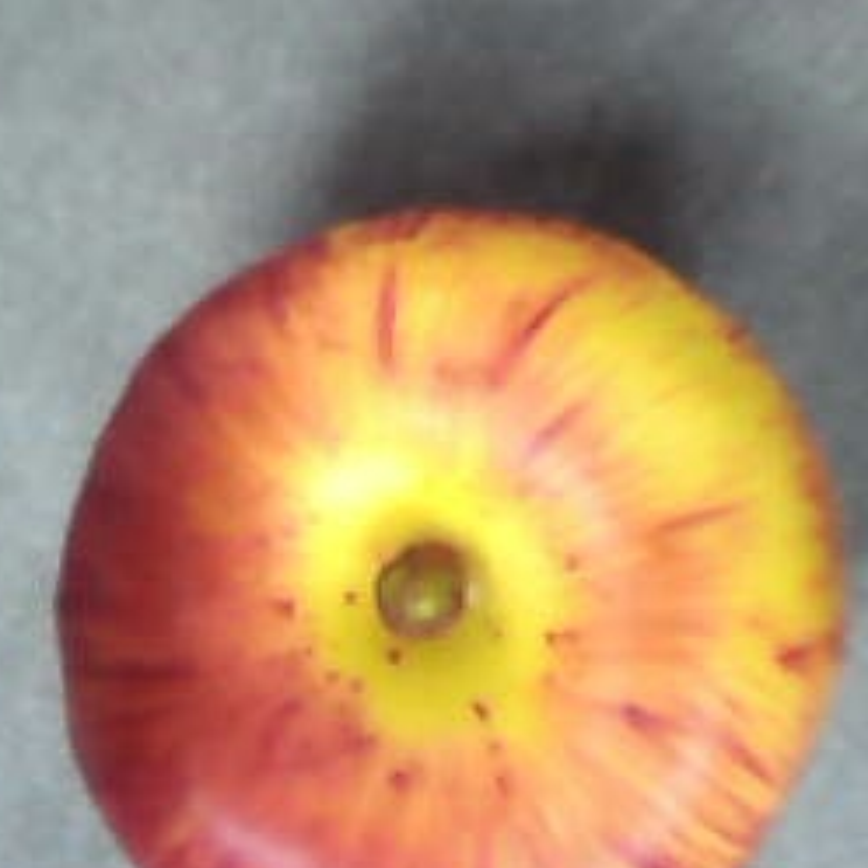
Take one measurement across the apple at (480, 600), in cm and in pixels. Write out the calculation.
Physical size ~ 6.6 cm
Endpoints: (61, 600), (841, 600)
Apparent size = 841 - 61 = 780 px
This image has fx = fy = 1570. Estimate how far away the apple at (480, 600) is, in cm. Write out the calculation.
Depth = focal length * physical size / apparent size = 1570 * 6.6 / 780 = 13.3 cm
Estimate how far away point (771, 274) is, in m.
0.188
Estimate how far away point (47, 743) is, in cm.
19.5
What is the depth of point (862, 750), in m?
0.188
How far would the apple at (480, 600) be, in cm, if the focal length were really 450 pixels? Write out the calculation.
Depth = focal length * physical size / apparent size = 450 * 6.6 / 780 = 3.8 cm
